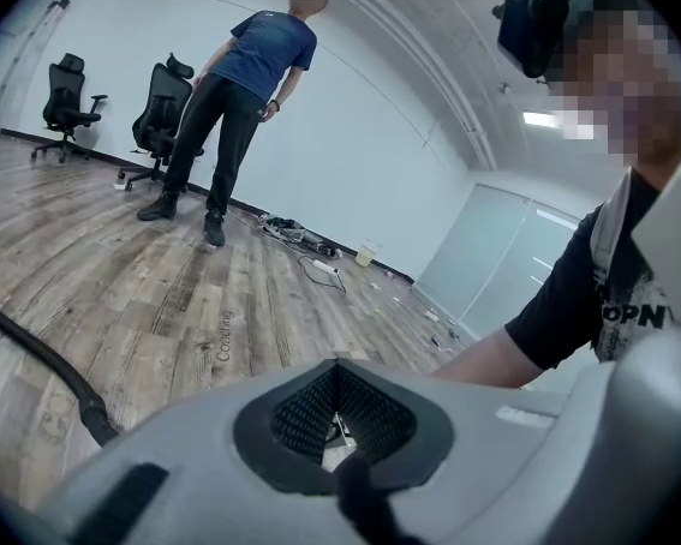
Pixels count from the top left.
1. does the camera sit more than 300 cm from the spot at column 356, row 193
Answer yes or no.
No
